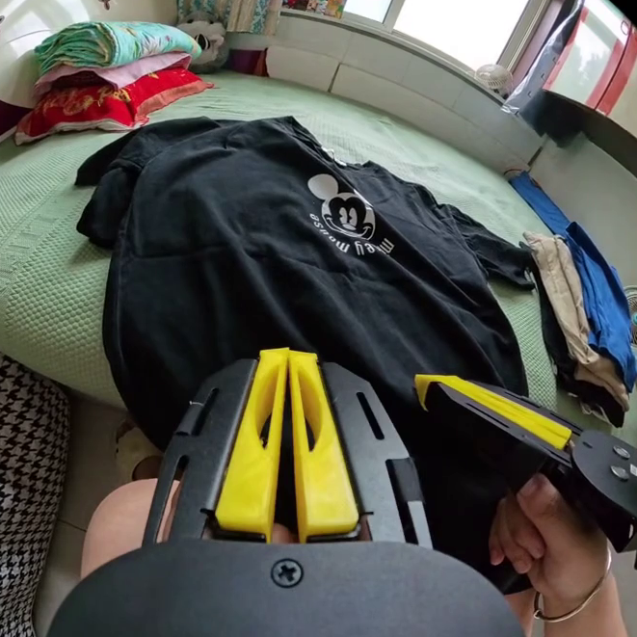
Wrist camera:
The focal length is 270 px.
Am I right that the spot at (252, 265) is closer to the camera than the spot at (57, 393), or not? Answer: Yes.
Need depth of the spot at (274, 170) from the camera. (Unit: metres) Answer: Estimated at 0.388 m.
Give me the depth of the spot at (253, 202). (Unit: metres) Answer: The depth is 0.340 m.
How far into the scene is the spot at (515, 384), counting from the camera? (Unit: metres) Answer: 0.336 m or so.
